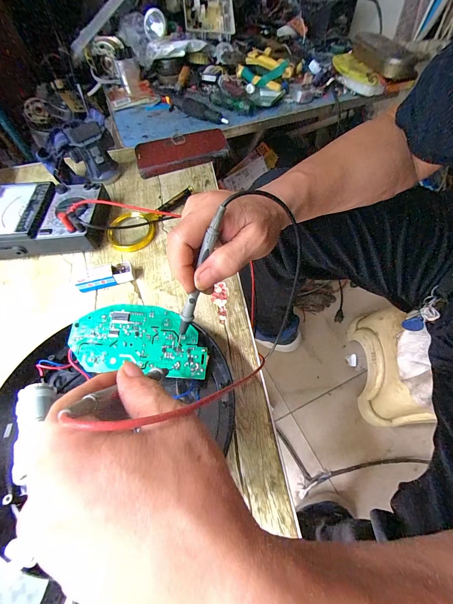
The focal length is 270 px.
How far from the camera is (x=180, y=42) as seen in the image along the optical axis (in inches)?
24.15

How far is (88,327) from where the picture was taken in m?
0.29

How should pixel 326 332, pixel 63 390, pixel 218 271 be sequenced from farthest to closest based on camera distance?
pixel 326 332 → pixel 63 390 → pixel 218 271

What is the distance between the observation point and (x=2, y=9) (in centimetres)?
60.3

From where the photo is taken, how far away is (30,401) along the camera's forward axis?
240 mm

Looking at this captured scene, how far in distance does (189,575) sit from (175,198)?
423 millimetres

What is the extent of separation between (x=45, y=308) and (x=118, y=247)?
0.13 meters

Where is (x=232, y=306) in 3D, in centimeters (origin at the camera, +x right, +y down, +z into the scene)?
(0.8, 0.6, 34.1)

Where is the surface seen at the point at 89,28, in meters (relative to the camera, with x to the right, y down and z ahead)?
(-0.332, -0.661, 0.656)

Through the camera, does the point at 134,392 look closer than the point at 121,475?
No

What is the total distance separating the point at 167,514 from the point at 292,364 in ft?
2.37

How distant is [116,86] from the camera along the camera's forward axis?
0.65m

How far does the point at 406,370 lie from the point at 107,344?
1.712 feet

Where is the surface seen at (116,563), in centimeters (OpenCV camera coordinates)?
(-3.7, 8.8, 9.1)

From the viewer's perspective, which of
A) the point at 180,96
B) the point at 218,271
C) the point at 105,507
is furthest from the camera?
the point at 180,96

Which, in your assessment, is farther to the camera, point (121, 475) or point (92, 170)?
point (92, 170)

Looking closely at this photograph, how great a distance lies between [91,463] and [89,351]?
19.6 cm

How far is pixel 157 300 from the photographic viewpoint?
35.3 cm

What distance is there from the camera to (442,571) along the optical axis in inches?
4.90

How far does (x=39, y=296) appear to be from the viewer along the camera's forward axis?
0.37m

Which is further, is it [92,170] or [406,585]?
[92,170]

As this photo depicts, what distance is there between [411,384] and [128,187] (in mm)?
644

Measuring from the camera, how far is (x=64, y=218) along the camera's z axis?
1.157 ft
